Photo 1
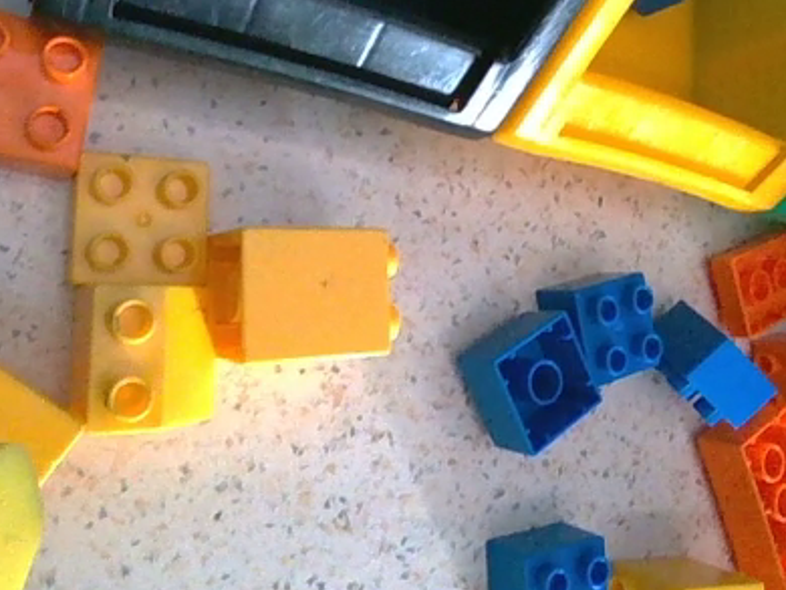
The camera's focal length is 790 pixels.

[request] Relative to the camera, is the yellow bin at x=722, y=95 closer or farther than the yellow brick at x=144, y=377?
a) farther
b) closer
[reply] a) farther
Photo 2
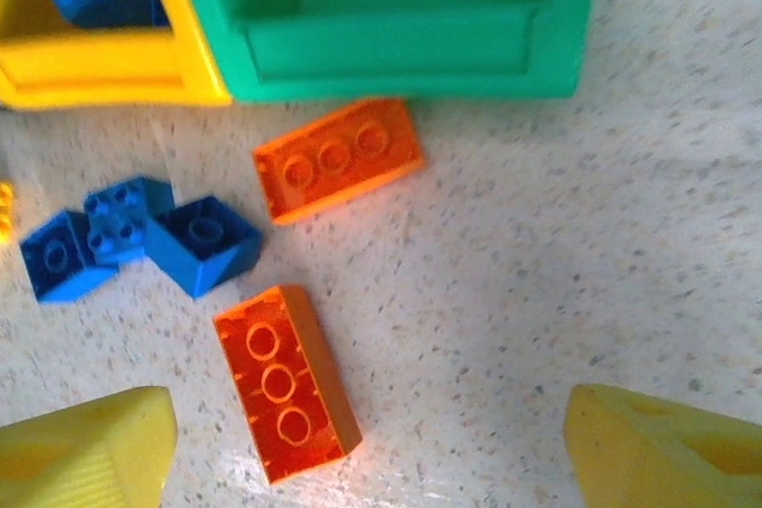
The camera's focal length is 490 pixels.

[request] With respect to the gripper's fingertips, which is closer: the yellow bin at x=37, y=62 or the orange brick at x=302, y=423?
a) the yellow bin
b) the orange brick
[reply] b) the orange brick
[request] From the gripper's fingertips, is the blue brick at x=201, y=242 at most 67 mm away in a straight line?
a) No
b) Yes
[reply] a) No
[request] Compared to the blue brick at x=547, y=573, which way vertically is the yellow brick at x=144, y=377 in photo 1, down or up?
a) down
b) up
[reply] b) up
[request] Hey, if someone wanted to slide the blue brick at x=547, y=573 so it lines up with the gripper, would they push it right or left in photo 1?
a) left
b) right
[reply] a) left
